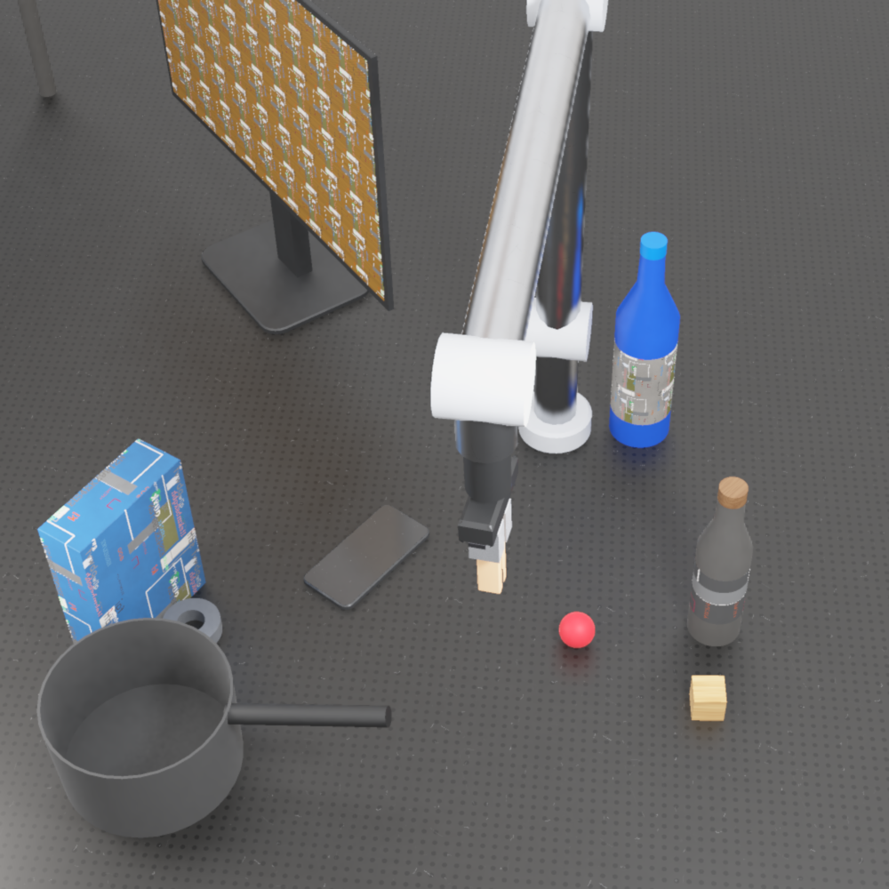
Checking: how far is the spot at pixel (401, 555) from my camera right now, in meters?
1.93 m

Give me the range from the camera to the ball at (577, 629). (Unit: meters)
1.81 m

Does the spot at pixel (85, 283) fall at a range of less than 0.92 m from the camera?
nope

